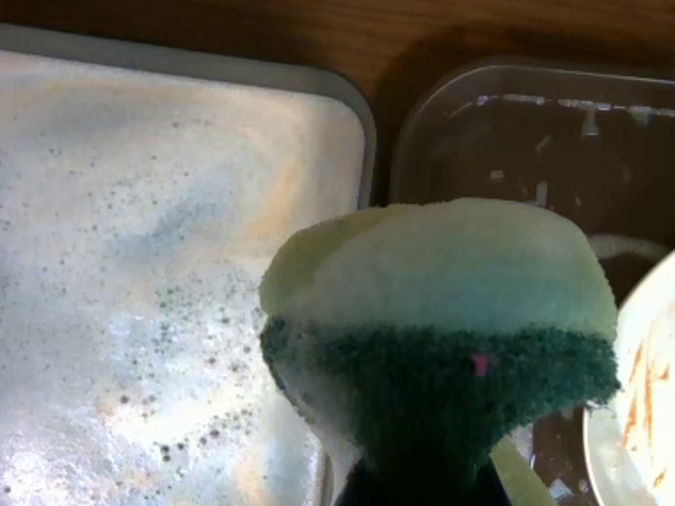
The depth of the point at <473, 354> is 2.9 inches.
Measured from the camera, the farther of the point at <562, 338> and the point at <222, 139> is the point at <222, 139>.
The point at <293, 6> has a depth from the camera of 9.7 inches.
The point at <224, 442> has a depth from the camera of 10.8 inches.
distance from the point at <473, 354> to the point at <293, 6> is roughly 8.4 inches
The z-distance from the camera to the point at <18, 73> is 10.1 inches.
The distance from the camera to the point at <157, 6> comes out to 10.0 inches.
